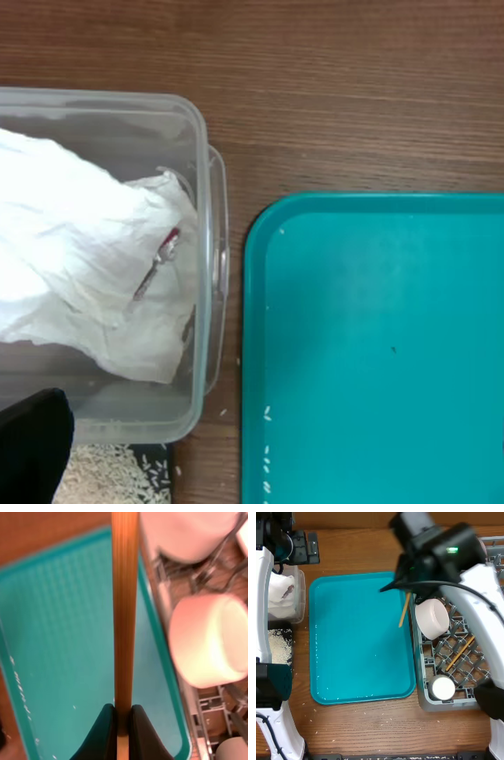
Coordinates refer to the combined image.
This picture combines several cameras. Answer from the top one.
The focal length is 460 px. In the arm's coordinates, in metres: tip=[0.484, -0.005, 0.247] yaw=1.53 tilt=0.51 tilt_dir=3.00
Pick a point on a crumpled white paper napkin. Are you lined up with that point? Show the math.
Crumpled white paper napkin: at (64, 253)
Spot straight below the gripper: (271, 314)
Gap right in the image ≈ -0.134 m
Gap up in the image ≈ 0.043 m
Image right, in the arm's axes = (cos(yaw), sin(yaw)) = (cos(1.53), sin(1.53)) = (0.041, 0.999)
Image up, in the arm's axes = (-sin(yaw), cos(yaw)) = (-0.999, 0.041)
Move = gap right × image right + gap up × image up = -0.134 × (0.041, 0.999) + 0.043 × (-0.999, 0.041) = (-0.048, -0.132) m
Target = tip + move = (0.484, -0.005) + (-0.048, -0.132) = (0.436, -0.137) m
Length of the move = √((-0.048)² + (-0.132)²) = 0.140 m
Lined up (within 0.02 m)? 0.140 ≥ 0.02, so no
